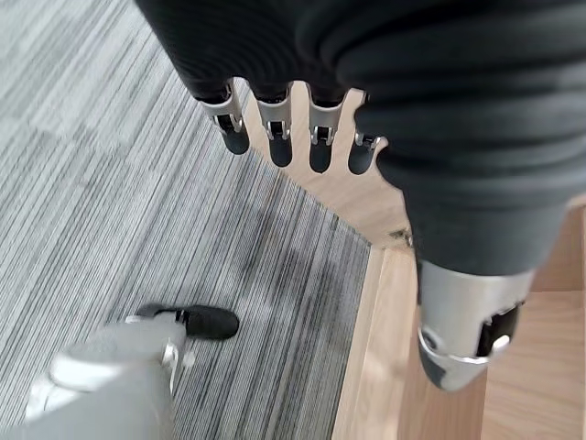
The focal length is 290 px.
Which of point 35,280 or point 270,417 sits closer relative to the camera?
point 35,280

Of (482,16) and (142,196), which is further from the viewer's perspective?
(142,196)

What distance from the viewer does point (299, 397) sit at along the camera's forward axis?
60.0 cm

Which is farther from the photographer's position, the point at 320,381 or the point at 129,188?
the point at 320,381

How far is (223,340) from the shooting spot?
0.558 meters

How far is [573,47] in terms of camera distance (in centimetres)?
4.2

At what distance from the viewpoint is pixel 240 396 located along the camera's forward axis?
1.829 feet

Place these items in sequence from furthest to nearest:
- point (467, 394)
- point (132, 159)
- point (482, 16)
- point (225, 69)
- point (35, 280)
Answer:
point (467, 394) > point (132, 159) > point (35, 280) > point (225, 69) > point (482, 16)

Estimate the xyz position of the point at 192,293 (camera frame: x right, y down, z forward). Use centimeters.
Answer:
(-20.9, 11.1, 55.5)

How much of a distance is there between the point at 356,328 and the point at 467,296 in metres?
0.625

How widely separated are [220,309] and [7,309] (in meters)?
0.331

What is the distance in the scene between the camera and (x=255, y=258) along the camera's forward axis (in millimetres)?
612

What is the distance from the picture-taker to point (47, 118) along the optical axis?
0.521m

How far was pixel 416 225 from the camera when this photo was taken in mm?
74

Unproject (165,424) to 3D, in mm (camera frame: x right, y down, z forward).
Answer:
(-98, 136, 207)

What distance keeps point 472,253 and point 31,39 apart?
0.821m

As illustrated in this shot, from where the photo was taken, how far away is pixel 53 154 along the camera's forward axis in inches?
20.26

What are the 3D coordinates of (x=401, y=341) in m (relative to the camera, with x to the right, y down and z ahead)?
(0.225, 0.232, 0.634)

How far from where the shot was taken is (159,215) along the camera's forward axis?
1.834 ft

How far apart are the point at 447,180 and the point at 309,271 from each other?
0.602 m

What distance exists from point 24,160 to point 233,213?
0.370 metres

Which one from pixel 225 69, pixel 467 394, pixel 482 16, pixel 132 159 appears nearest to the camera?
pixel 482 16

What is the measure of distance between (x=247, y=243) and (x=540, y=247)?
573 millimetres
